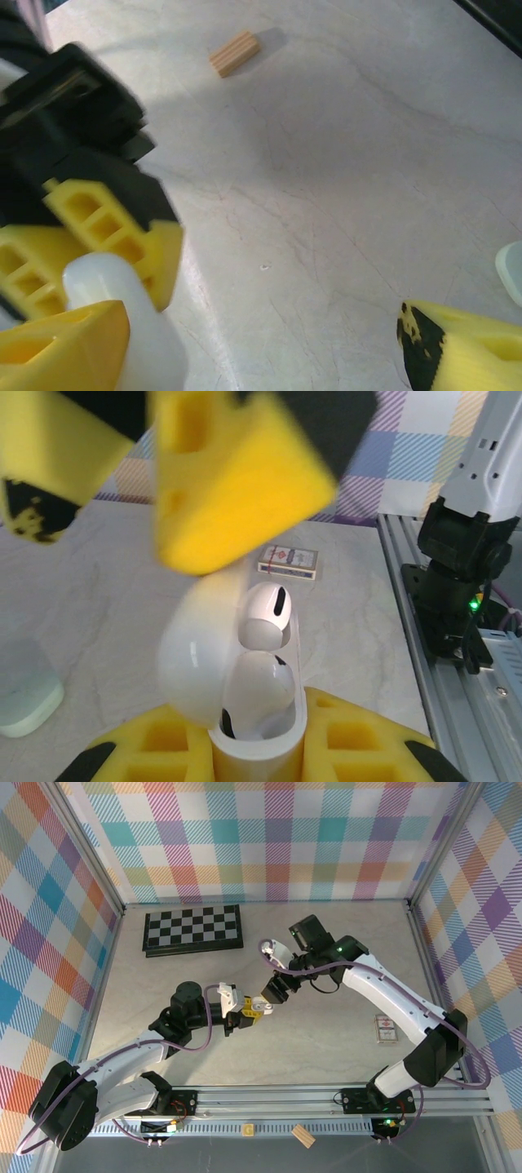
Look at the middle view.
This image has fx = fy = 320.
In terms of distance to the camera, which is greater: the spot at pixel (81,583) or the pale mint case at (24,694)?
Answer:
the spot at pixel (81,583)
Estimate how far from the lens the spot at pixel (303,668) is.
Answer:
35.0 cm
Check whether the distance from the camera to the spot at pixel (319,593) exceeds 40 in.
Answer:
no
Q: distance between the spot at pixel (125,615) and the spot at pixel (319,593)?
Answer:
26.4 cm
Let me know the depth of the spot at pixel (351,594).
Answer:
46.1 cm
